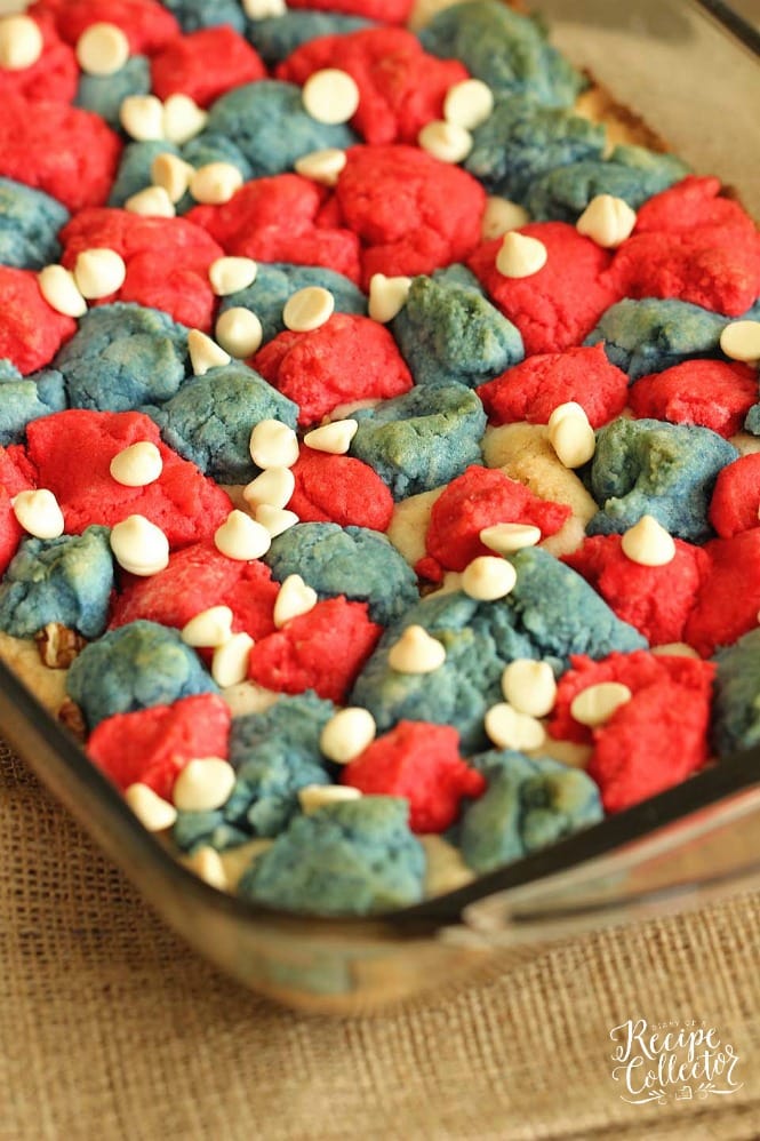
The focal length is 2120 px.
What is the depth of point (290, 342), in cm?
46.3
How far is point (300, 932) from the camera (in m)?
0.36
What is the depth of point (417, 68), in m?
0.52
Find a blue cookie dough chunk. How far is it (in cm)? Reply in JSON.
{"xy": [490, 646], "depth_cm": 40.4}
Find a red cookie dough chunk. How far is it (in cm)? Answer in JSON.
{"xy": [106, 500], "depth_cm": 43.4}
